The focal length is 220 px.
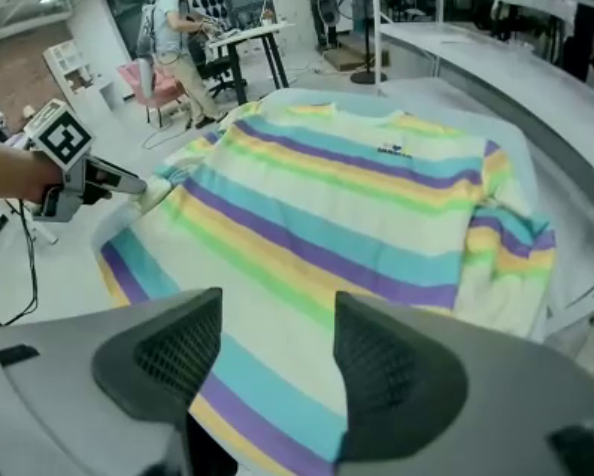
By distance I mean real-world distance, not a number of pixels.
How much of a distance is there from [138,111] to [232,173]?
13.604 ft

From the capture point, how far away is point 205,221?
0.300m

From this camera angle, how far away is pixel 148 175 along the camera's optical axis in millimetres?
1624

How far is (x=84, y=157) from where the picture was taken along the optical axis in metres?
0.213

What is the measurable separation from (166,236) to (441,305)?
0.340 m

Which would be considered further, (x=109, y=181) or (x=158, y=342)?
(x=109, y=181)

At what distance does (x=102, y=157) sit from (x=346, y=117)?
3.067 metres

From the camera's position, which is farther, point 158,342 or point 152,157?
point 152,157

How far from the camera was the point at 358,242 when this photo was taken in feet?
0.826

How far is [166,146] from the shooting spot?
1862 mm

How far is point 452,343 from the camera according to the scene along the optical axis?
2.62 inches

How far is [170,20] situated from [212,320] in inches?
85.25

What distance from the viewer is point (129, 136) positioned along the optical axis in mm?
2266

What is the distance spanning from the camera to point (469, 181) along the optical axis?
0.788 ft

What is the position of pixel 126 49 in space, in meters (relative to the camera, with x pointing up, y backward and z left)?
(3.869, -2.943, 3.717)

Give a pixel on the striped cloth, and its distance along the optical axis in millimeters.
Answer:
(349,197), 289 millimeters

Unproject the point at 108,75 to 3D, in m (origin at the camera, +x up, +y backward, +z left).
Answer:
(3.408, -3.146, 4.249)

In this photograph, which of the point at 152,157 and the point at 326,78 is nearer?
the point at 152,157
